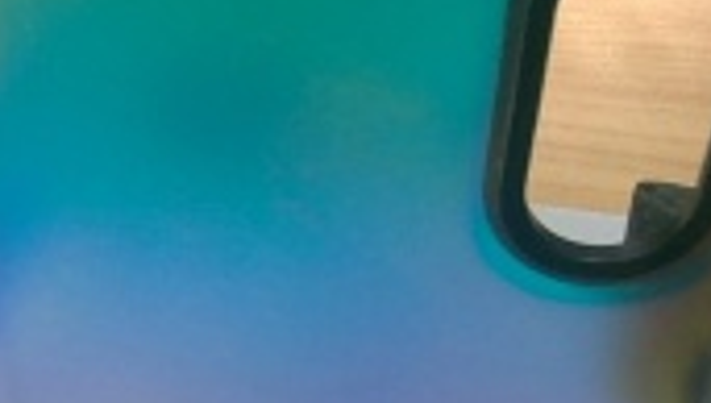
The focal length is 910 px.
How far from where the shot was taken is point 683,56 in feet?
0.818

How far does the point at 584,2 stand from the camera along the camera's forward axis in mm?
261

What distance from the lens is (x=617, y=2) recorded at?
0.853ft

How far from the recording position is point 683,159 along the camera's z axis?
0.760ft
